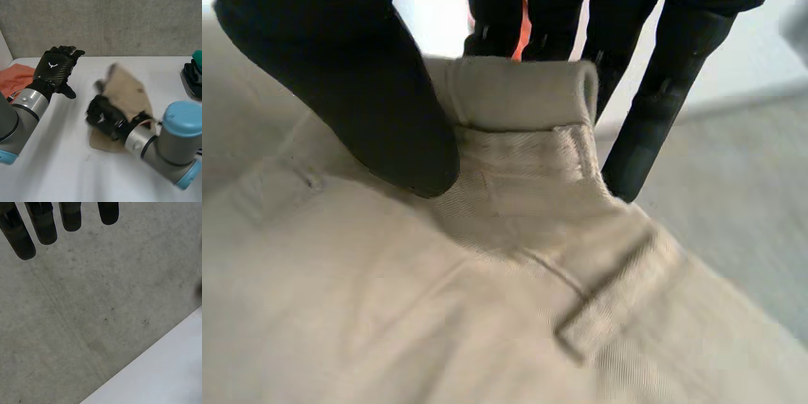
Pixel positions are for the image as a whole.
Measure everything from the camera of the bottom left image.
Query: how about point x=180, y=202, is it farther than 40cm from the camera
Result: Yep.
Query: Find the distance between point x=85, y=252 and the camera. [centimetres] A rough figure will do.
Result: About 70cm.
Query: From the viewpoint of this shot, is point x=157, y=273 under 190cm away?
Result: Yep.
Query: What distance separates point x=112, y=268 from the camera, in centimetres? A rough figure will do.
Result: About 72cm.
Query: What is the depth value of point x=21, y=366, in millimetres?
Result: About 586mm.
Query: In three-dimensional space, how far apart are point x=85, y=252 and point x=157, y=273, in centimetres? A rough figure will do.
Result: About 26cm.
